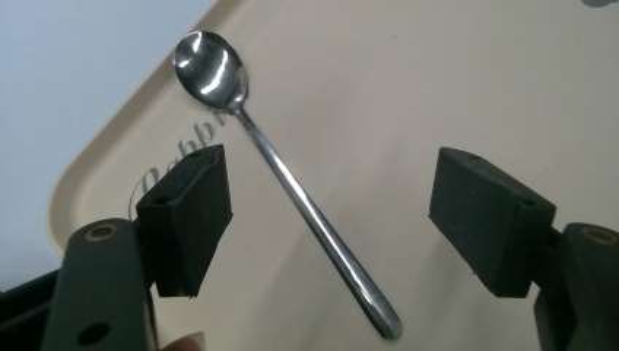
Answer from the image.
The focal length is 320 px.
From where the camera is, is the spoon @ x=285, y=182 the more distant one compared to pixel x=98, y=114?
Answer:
no
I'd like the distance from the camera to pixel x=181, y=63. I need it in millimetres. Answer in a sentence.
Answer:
The camera sees pixel x=181, y=63 at a depth of 173 millimetres.
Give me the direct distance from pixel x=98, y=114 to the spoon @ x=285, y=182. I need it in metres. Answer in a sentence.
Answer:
A string stretched from pixel x=98, y=114 to the spoon @ x=285, y=182 would measure 0.145 metres.
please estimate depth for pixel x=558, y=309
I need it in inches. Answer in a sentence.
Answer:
From the viewpoint of this photo, pixel x=558, y=309 is 2.6 inches away.
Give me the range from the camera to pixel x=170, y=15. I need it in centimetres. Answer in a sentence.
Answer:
In this image, the depth of pixel x=170, y=15 is roughly 22.7 centimetres.
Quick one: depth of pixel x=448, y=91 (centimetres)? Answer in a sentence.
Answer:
Pixel x=448, y=91 is at a depth of 15.4 centimetres.
